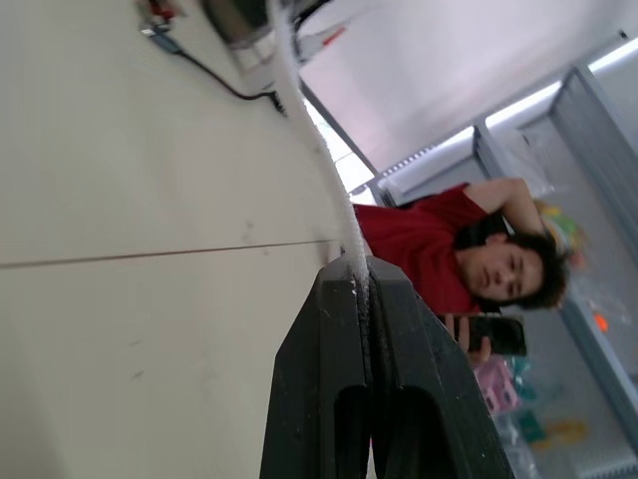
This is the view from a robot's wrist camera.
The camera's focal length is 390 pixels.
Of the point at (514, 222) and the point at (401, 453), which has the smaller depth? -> The point at (401, 453).
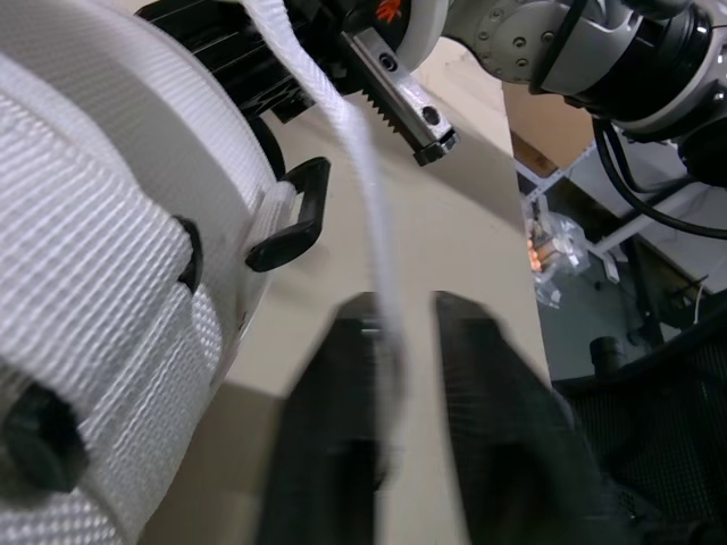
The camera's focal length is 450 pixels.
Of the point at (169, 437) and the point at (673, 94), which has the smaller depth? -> The point at (169, 437).
